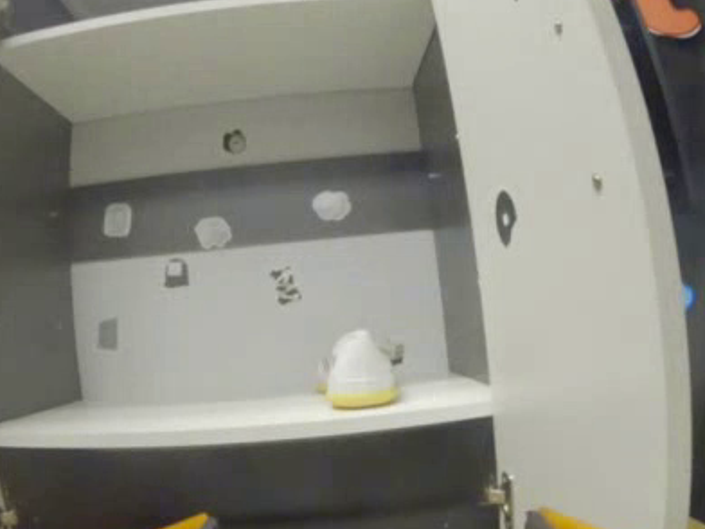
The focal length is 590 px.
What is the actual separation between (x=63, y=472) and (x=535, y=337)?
556 mm

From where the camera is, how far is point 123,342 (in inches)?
29.37

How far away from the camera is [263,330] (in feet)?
2.503

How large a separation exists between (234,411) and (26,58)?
20.21 inches

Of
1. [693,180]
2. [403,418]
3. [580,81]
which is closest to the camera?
[580,81]

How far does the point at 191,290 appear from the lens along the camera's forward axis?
2.498 feet

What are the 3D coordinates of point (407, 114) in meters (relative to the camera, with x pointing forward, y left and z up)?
(0.815, -0.080, 0.250)

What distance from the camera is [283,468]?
2.243 feet

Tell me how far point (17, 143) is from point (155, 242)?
0.253 meters

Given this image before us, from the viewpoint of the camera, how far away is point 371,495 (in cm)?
68.3

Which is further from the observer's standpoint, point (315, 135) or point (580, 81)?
point (315, 135)

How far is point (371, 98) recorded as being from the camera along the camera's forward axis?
81.6 centimetres

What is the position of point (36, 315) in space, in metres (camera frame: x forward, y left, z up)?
(0.628, 0.388, -0.068)

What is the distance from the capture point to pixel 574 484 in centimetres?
29.7

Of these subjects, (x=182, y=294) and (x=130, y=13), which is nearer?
(x=130, y=13)

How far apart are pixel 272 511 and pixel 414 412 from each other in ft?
1.118

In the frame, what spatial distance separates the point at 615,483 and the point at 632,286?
115 millimetres

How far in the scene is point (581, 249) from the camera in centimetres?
28.1

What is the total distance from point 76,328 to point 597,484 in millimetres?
708

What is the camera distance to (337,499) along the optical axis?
2.225ft

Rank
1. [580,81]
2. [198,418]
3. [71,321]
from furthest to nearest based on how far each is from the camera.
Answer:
[71,321], [198,418], [580,81]

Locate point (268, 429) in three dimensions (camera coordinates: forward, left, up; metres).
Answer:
(0.452, 0.069, -0.153)
